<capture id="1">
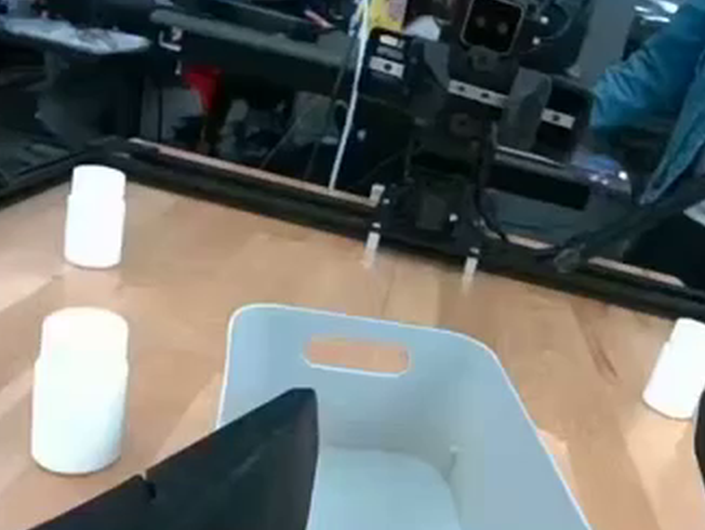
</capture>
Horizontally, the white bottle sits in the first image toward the left.
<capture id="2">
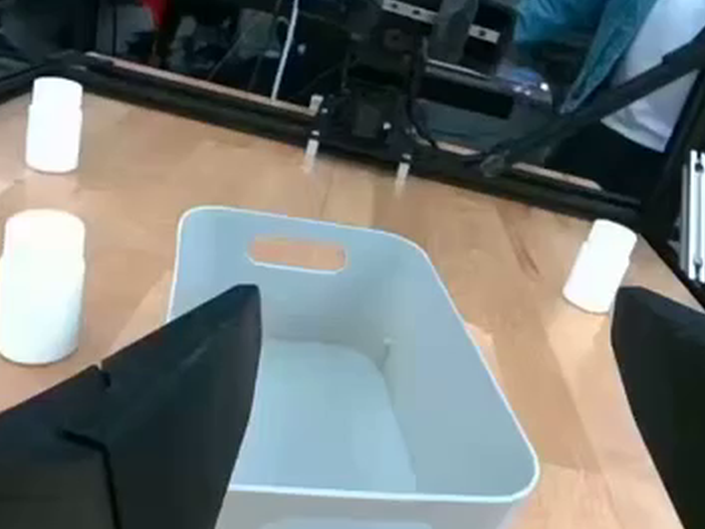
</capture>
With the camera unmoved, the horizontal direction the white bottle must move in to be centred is right.
